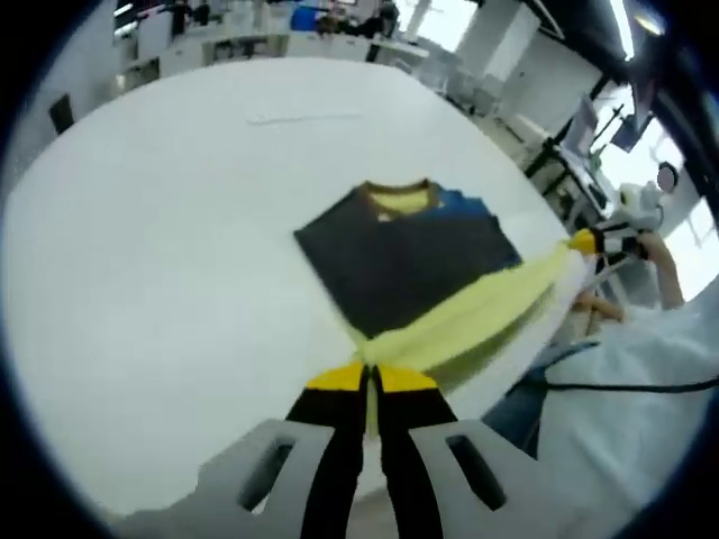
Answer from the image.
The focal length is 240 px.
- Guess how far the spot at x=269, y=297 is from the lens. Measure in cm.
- about 22.3 cm
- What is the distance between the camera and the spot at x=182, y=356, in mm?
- about 164 mm
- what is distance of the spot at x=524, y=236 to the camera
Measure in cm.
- about 41.6 cm
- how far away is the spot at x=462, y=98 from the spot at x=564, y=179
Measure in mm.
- about 2272 mm
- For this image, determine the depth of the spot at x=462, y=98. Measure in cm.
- about 262.0 cm
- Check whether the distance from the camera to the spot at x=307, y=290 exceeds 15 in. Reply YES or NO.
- NO
